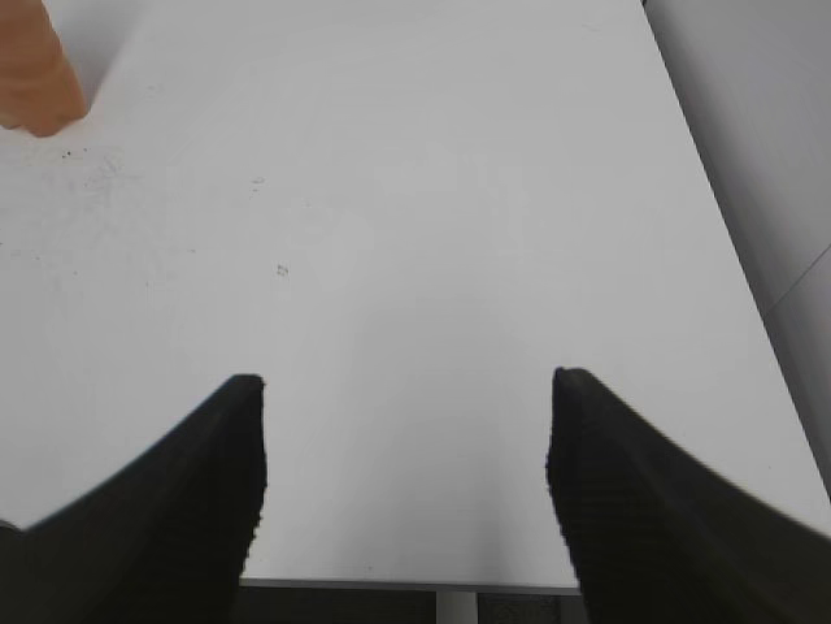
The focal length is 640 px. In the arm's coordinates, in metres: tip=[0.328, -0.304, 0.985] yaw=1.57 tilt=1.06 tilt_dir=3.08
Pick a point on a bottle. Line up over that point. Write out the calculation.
Bottle: at (33, 65)
Going straight down, the gripper lands at: (351, 623)
Error right in the image ≈ -0.229 m
Error up in the image ≈ 0.328 m
Image right, in the arm's axes = (cos(yaw), sin(yaw)) = (cos(1.57), sin(1.57)) = (0.001, 1.000)
Image up, in the arm's axes = (-sin(yaw), cos(yaw)) = (-1.000, 0.001)
Move = error right × image right + error up × image up = -0.229 × (0.001, 1.000) + 0.328 × (-1.000, 0.001) = (-0.328, -0.229) m
Target = tip + move = (0.328, -0.304) + (-0.328, -0.229) = (0.000, -0.533) m
Distance to move = √((-0.328)² + (-0.229)²) = 0.400 m
Lined up to begin with (within 0.02 m)? 0.400 ≥ 0.02, so no
